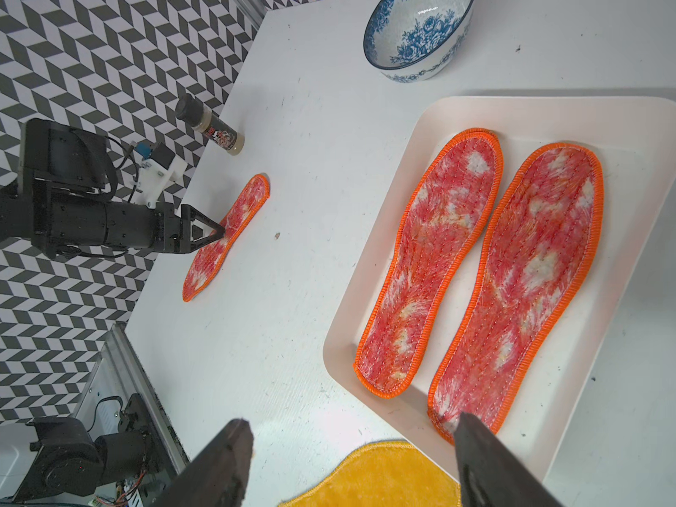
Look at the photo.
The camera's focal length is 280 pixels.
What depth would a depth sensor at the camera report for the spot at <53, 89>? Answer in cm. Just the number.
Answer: 44.6
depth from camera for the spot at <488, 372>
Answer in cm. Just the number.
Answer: 21.9
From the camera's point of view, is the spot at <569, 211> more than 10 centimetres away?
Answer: Yes
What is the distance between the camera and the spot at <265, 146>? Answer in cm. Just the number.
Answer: 48.3
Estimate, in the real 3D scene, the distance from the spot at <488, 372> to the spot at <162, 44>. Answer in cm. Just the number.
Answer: 70.1
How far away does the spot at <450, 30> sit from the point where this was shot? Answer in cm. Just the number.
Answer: 32.9
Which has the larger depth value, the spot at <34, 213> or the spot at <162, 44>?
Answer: spot at <162, 44>
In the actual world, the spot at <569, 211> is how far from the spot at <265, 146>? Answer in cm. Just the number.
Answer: 41.9
